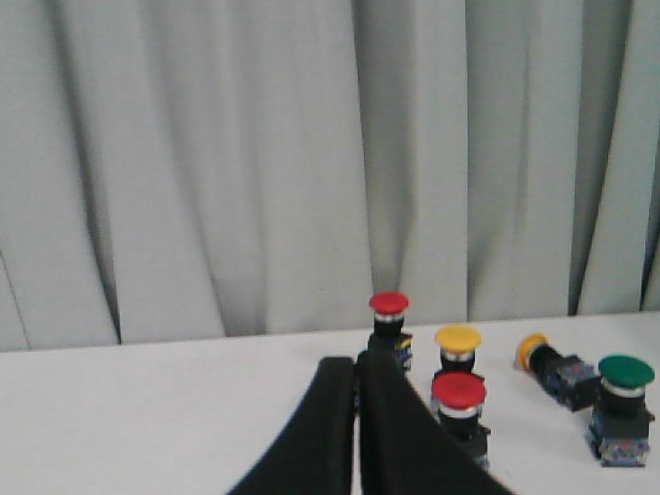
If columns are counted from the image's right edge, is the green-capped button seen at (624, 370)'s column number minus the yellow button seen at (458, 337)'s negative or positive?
Negative.

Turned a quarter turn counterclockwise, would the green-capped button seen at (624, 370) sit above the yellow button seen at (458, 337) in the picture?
Yes.

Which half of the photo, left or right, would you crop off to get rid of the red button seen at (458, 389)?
Right.

